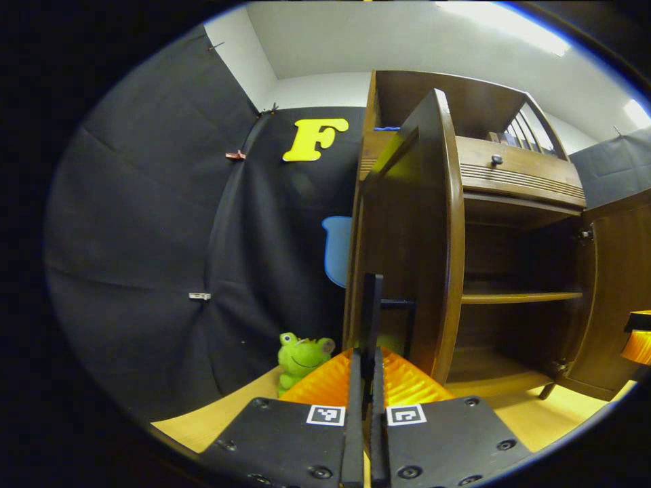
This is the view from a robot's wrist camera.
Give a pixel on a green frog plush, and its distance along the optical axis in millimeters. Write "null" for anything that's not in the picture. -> [300, 358], 437 mm
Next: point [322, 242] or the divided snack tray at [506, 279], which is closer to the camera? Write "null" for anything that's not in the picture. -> null
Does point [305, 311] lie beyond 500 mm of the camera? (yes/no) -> Yes.
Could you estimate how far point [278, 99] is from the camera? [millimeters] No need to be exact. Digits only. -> 1295
